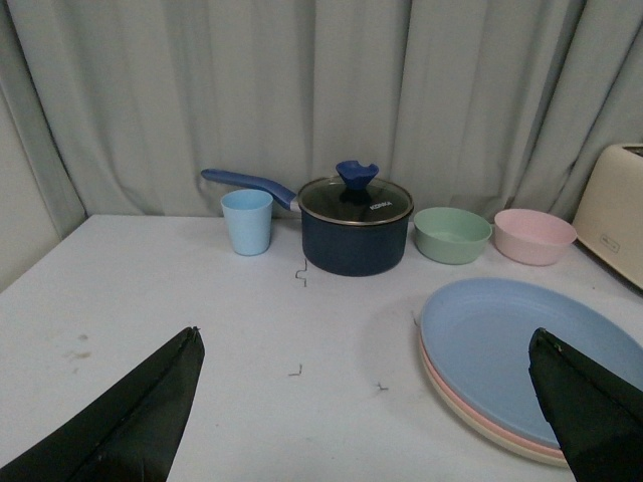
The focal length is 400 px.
(1) Left/right offset of the blue plate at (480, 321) with respect to the end effector, in metres?
Solution: 0.181 right
(2) Give the along-axis distance from the fingertip plane to the blue plate. I need it in metres. Digits only.
Solution: 0.288
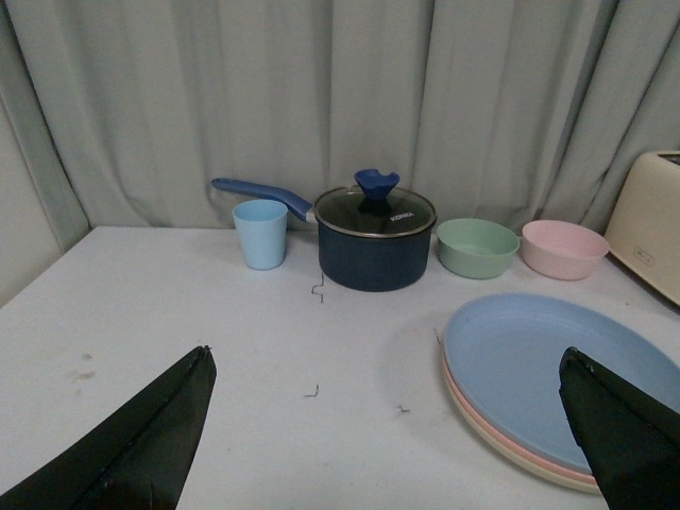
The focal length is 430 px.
(3) Left/right offset of the blue plate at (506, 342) with respect to the end effector, in metres?
Solution: 0.177 right
(4) Give the along-axis distance from the fingertip plane to the blue plate. I need it in metres. Digits only.
Solution: 0.285
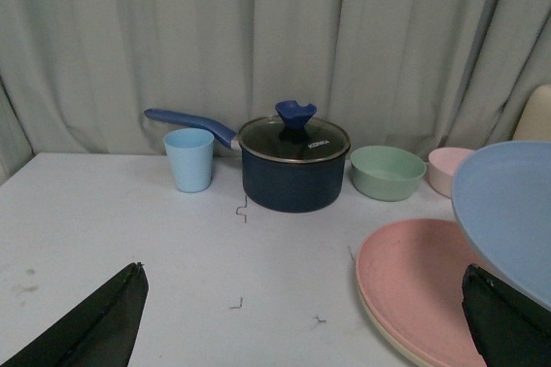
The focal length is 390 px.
(5) Left/right offset of the pink plate at (413, 261) with respect to the end effector, in metres?
Solution: 0.176 right
(6) Give the along-axis distance from the fingertip plane to the light blue plate at (512, 186). I need it in metres. Digits only.
Solution: 0.262
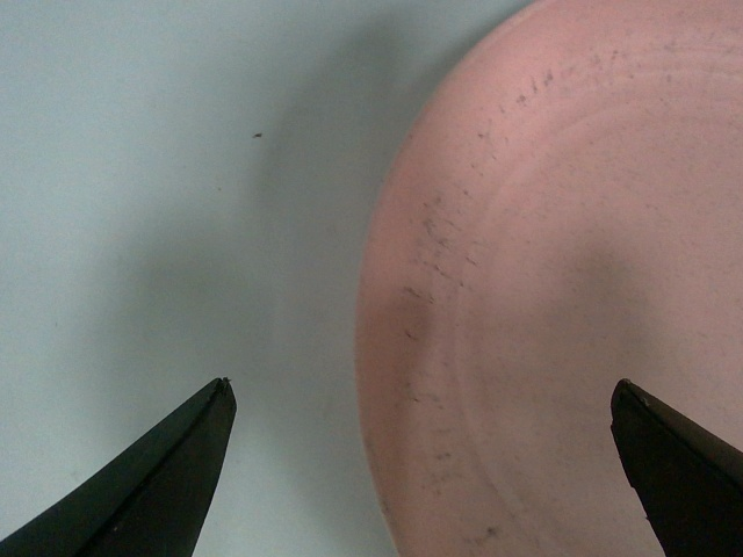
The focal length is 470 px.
(7) Left/right offset of the pink plate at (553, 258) with respect to the end effector, in metres?
Solution: 0.053 right
(8) Give the along-axis distance from the fingertip plane to the pink plate. I need it in metres. Digits only.
Solution: 0.062
